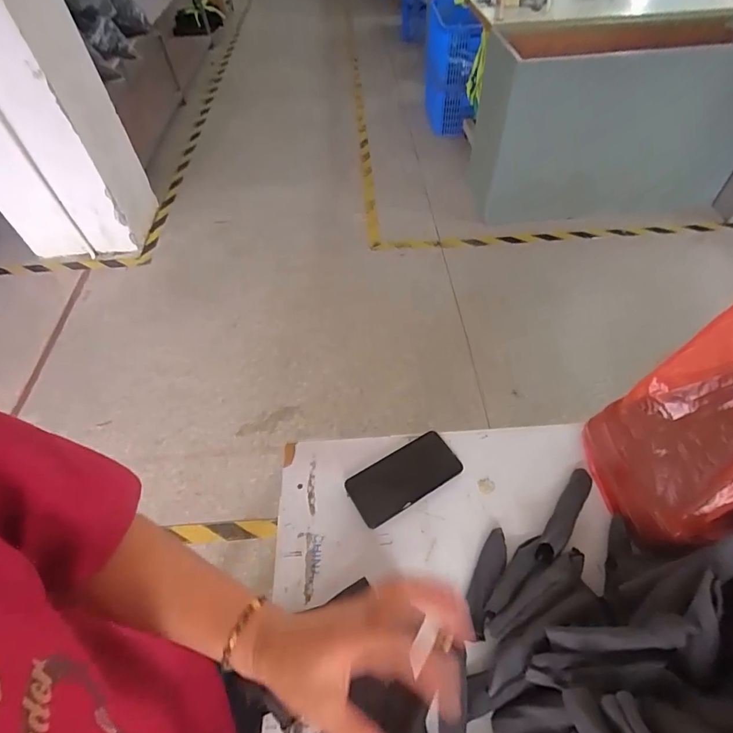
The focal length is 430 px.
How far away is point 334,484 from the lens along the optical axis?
649 millimetres

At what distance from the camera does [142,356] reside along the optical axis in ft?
5.69

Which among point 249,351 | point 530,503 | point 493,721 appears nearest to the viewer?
point 493,721

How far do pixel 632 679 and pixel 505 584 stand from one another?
0.490 ft

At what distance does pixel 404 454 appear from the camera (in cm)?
66.4

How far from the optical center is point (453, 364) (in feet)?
6.35

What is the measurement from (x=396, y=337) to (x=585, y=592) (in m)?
1.58

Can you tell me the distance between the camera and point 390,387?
76.01 inches

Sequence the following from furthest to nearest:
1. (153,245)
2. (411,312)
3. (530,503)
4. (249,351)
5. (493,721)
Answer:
(153,245)
(411,312)
(249,351)
(530,503)
(493,721)

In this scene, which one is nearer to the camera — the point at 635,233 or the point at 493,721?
the point at 493,721

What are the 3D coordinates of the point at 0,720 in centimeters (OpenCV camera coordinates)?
(-15.9, 15.3, 19.6)

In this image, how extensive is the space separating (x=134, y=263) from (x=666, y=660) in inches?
98.77

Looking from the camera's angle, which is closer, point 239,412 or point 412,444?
point 412,444

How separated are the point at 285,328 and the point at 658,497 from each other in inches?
64.83

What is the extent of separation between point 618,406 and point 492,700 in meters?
0.39

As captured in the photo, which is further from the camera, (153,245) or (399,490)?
(153,245)

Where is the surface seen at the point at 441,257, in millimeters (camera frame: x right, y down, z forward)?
(366, -538, 2094)

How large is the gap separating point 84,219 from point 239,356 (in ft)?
3.67

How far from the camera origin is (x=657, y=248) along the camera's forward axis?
2.02m

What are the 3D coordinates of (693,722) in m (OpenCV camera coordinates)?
(0.282, 0.307, 0.384)

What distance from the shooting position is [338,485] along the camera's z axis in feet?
2.12

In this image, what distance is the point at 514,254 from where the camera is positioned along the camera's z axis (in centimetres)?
207.2

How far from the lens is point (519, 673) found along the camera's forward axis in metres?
0.48
